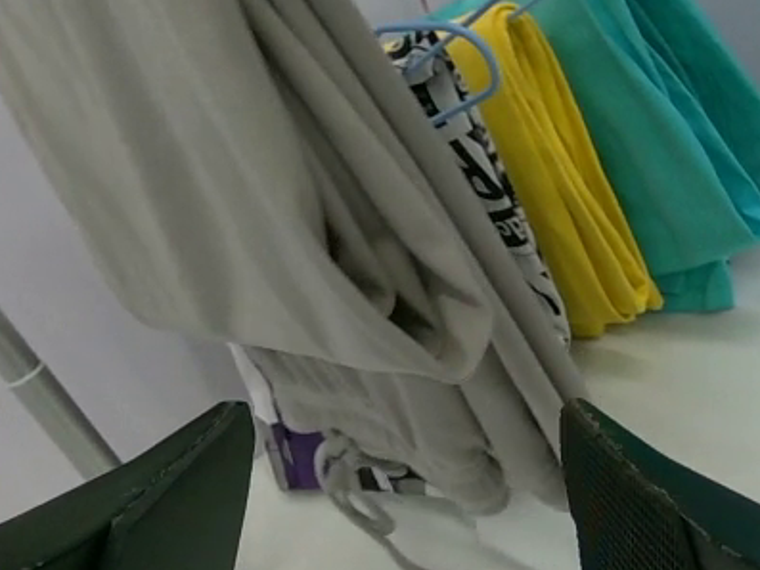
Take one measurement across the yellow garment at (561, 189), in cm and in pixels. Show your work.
Physical size ≈ 23.1 cm
Endpoints: (485, 14), (620, 323)
Size in pixels = √((620 - 485)² + (323 - 14)²) = 337 px
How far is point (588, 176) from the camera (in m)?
0.51
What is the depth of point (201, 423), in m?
0.13
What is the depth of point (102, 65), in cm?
24.5
